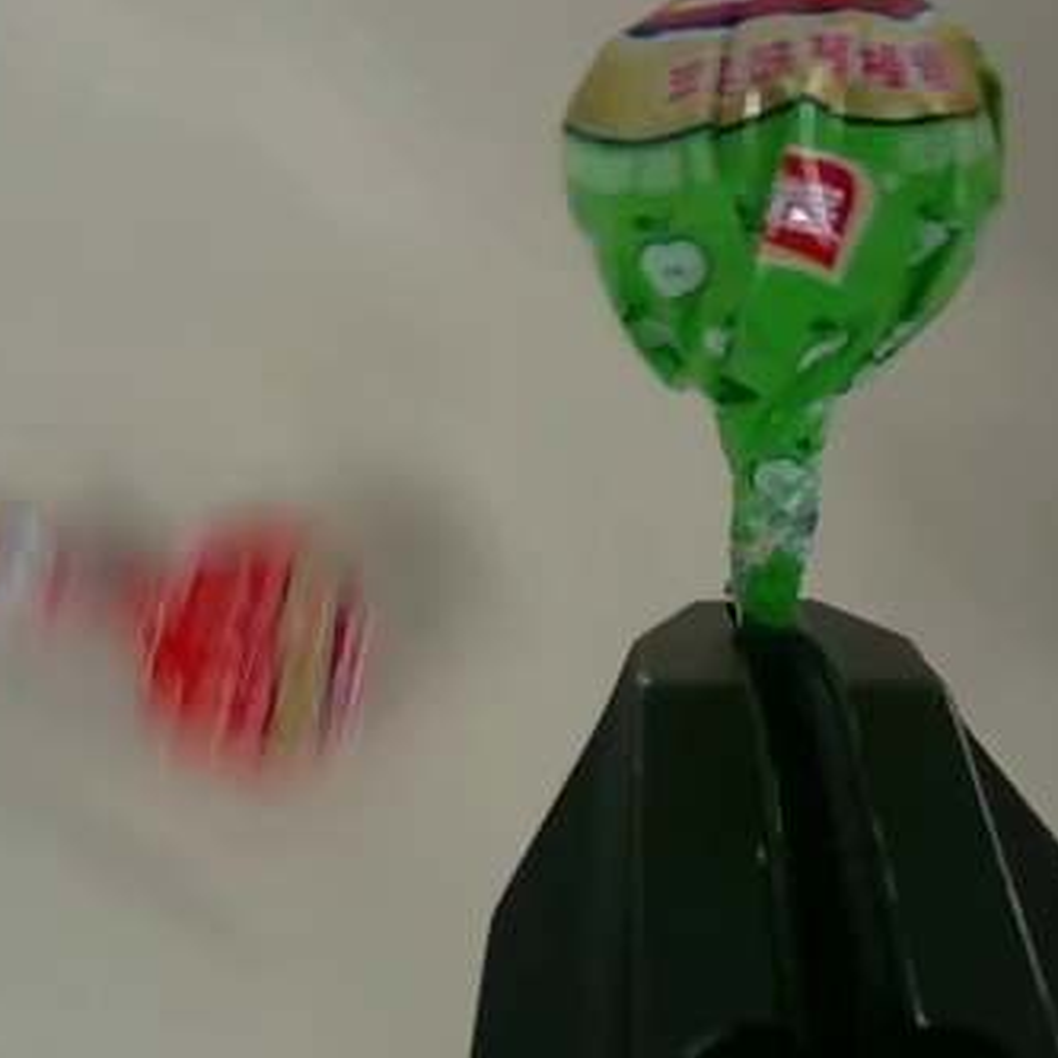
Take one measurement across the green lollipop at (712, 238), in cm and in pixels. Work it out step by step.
Real size: about 2.9 cm
Endpoints: (562, 159), (909, 342)
Size in pixels = sqrt((909 - 562)^2 + (342 - 159)^2) = 392 px
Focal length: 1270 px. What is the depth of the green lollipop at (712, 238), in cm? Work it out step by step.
Distance from the camera = focal length * real size / size in pixels = 1270 * 2.9 / 392 = 9.4 cm
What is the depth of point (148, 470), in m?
0.194
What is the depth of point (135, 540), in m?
0.191
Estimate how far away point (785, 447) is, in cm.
9.0
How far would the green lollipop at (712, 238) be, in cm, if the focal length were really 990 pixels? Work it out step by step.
Distance from the camera = focal length * real size / size in pixels = 990 * 2.9 / 392 = 7.3 cm
